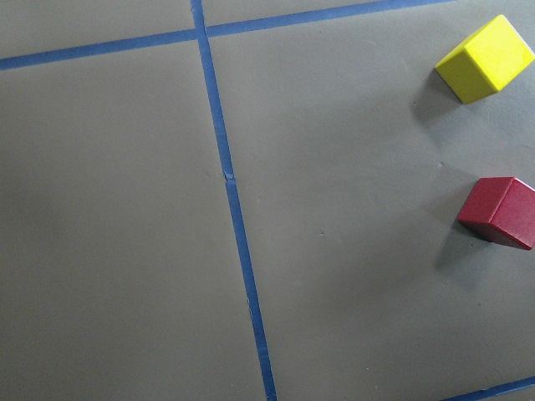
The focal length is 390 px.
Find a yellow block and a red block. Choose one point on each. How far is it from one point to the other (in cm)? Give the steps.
Yellow block: at (491, 58), depth ≈ 33.2 cm
Red block: at (498, 209), depth ≈ 34.2 cm
Gap in the image plane ≈ 13.0 cm
Depth gap = 34.2 - 33.2 = 1.0 cm
Total distance = √(gap in the image plane² + depth gap²) = √(13.0² + 1.0²) = 13.0 cm
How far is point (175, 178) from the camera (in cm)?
36.1
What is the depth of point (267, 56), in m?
0.365
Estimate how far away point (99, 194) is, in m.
0.355
